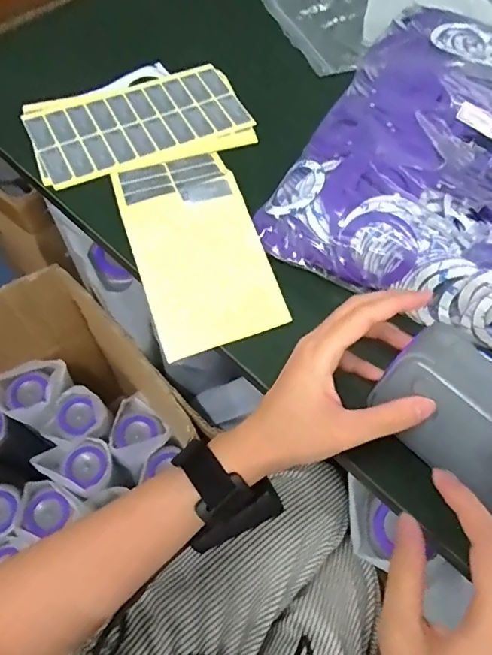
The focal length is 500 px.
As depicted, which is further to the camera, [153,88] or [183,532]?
[153,88]

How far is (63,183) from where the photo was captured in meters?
0.47

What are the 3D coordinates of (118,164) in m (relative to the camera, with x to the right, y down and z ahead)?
(-0.123, -0.158, 0.483)

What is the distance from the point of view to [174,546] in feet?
1.08

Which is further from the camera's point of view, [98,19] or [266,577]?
[98,19]

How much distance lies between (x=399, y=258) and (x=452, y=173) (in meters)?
0.10

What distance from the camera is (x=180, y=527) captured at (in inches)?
13.05

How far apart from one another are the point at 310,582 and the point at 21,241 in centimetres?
85.7

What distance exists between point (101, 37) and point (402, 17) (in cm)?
92.6

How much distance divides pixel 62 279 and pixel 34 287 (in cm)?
4.0

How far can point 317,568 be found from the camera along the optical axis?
1.839ft

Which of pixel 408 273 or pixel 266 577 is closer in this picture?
pixel 408 273

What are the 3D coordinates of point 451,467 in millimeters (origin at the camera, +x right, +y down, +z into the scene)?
(138, 94, 337)

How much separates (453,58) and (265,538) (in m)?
0.51

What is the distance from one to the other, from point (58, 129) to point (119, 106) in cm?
6.7

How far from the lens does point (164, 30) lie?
1.37m

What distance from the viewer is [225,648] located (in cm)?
48.1

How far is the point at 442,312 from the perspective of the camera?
1.305 ft

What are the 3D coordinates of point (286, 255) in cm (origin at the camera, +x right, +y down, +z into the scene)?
(3.4, -6.1, 42.7)

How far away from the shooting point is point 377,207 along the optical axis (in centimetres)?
40.3

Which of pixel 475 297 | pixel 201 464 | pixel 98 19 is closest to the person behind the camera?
pixel 201 464

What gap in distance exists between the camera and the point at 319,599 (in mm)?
550

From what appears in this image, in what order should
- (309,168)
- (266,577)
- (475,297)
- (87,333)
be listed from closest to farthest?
1. (475,297)
2. (309,168)
3. (266,577)
4. (87,333)
